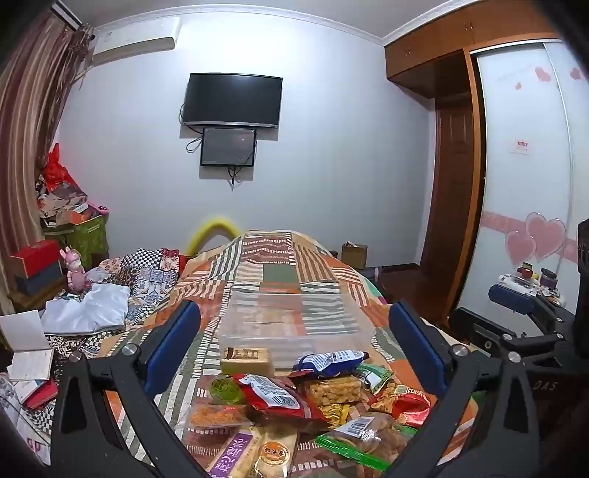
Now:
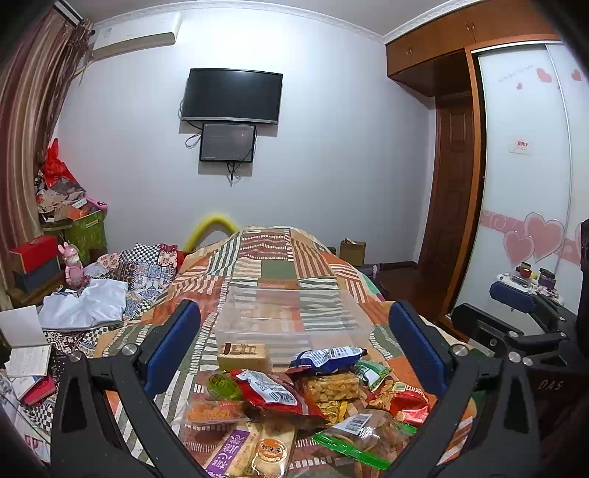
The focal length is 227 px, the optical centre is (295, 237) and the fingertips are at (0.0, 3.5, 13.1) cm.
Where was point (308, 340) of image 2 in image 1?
[310, 344]
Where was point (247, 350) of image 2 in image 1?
[250, 354]
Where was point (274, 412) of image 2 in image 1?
[277, 416]
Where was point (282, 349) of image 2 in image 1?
[284, 353]
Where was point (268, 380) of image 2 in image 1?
[271, 384]
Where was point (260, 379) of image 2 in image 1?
[262, 383]
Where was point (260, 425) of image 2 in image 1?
[263, 429]
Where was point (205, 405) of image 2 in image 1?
[209, 409]
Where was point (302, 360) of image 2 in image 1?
[304, 364]
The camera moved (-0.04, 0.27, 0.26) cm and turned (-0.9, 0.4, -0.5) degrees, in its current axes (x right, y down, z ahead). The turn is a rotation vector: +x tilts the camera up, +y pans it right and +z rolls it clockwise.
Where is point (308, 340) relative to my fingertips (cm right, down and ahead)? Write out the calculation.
In image 1: (310, 344)
Lens distortion: small
Without the rotation = (310, 344) rotated by (0.9, -0.4, 0.5) degrees = (307, 340)
Shift in x = 307 − 308 = -1 px, too small to triangulate
Depth by eye ≈ 33.9 cm
Right of the camera ≈ 2.1 cm
Down from the camera ≈ 16.7 cm
From the fingertips = (right, down, depth) − fingertips = (2.1, 16.7, 33.9) − (0.0, 3.5, 13.1) = (2.1, 13.2, 20.8) cm
Would closing now pinch that exact spot? no
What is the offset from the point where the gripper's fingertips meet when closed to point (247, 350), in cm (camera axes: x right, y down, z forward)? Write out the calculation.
In image 1: (250, 354)
Lens distortion: too large to triangulate
Depth by eye ≈ 30.1 cm
Right of the camera ≈ -7.0 cm
Down from the camera ≈ 16.7 cm
From the fingertips = (right, down, depth) − fingertips = (-7.0, 16.7, 30.1) − (0.0, 3.5, 13.1) = (-7.0, 13.2, 17.0) cm
Would closing now pinch that exact spot? no
